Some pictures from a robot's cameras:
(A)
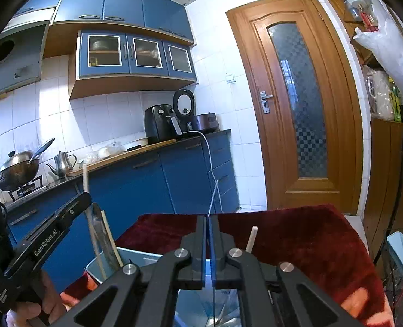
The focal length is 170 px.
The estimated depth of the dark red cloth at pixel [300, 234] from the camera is 26.9 centimetres.
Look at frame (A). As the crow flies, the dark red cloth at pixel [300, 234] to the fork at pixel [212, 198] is 100.3 centimetres.
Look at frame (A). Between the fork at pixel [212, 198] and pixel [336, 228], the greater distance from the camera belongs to the fork at pixel [212, 198].
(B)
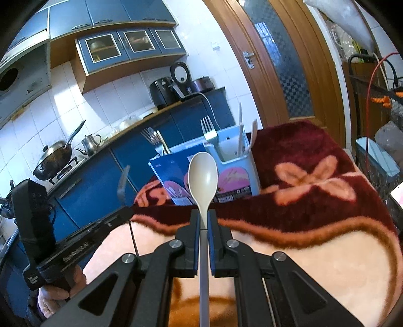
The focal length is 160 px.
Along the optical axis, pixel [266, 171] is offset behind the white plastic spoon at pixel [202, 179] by 16.8 centimetres.
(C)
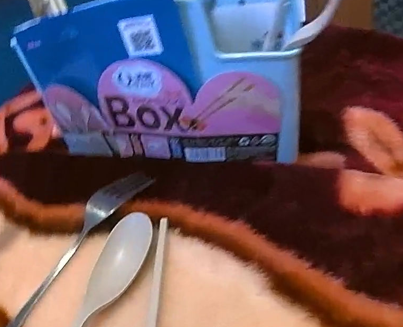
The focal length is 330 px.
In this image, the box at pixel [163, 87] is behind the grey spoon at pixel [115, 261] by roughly 2.6 centimetres.
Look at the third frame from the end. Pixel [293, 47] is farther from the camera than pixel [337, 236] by 68.6 centimetres.
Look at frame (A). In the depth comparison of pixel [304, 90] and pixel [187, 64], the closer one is pixel [304, 90].
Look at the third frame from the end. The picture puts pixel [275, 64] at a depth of 103.6 centimetres.
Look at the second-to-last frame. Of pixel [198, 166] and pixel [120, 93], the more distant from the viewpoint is pixel [120, 93].
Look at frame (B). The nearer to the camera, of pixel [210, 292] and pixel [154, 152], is pixel [210, 292].
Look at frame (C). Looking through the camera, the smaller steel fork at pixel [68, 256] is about 17.4 centimetres away.
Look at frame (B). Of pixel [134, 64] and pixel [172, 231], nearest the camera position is pixel [172, 231].
